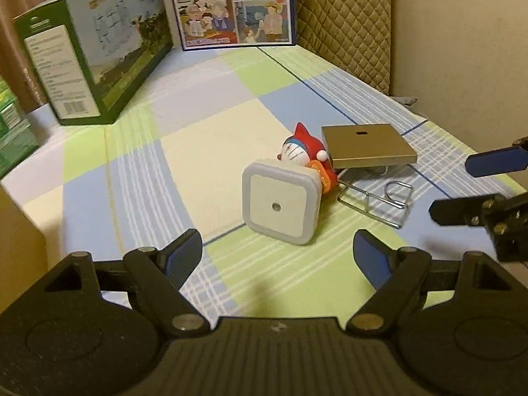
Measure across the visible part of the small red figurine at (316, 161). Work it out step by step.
Physical size: about 5.9 cm
Edges: (286, 139), (336, 176)
Apparent size = sqrt((336 - 286)^2 + (176 - 139)^2) = 62 px
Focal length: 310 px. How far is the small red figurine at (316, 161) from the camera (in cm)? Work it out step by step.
Depth = focal length * physical size / apparent size = 310 * 5.9 / 62 = 29.5 cm
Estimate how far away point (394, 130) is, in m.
0.337
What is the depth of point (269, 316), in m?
0.214
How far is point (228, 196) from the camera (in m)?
0.304
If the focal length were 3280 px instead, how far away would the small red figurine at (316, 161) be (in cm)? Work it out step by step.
Depth = focal length * physical size / apparent size = 3280 * 5.9 / 62 = 312.1 cm
